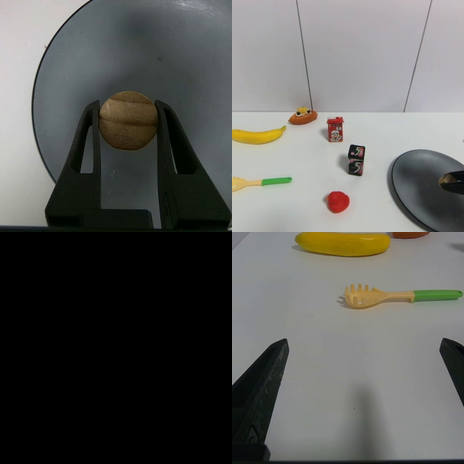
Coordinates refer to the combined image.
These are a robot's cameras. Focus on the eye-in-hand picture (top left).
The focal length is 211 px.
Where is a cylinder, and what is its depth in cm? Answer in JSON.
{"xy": [128, 120], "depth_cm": 13.3}
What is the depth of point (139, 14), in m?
0.204
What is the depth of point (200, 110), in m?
0.198
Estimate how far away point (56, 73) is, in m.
0.201
